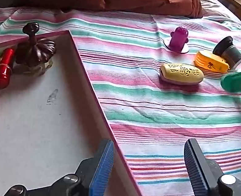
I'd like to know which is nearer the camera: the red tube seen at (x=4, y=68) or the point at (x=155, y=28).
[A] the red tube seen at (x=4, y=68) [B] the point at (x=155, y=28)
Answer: A
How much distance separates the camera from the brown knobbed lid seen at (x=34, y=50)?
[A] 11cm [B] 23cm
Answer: B
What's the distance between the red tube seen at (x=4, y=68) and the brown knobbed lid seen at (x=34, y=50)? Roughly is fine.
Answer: 5cm
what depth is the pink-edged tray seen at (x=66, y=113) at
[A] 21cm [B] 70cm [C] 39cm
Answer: A
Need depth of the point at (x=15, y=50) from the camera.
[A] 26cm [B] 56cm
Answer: A
